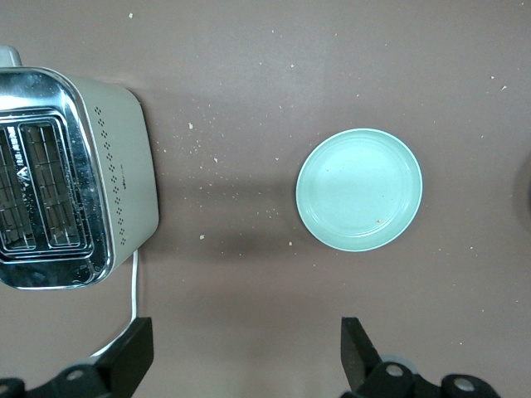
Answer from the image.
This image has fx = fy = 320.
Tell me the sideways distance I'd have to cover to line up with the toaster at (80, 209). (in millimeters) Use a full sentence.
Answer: The off-center distance of the toaster at (80, 209) from the gripper centerline is 197 mm left.
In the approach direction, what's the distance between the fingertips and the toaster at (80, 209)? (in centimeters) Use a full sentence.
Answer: The forward distance from the fingertips along the tool axis to the toaster at (80, 209) is 19.2 cm.
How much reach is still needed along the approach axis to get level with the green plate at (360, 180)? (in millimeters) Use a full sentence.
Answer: The approach depth from the fingertips to the green plate at (360, 180) is about 364 mm.
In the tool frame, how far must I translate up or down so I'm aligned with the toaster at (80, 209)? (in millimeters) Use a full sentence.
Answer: For the arm to point straight at the toaster at (80, 209), its up/down shift in the end effector's frame is 38 mm up.
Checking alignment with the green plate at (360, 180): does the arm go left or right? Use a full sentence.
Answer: In this image, the green plate at (360, 180) sits on the gripper's right.
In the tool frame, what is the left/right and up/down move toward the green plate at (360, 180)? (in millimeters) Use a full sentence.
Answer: To center the green plate at (360, 180) on the tool axis, the gripper moves 159 mm right and 67 mm up.
